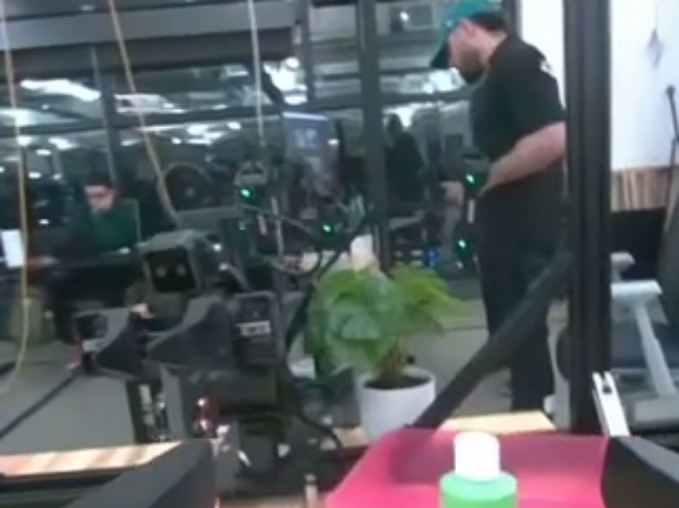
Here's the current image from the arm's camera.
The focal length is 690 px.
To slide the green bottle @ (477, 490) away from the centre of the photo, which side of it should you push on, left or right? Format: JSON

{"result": "left"}

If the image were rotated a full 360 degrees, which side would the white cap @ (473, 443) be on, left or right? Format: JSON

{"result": "right"}

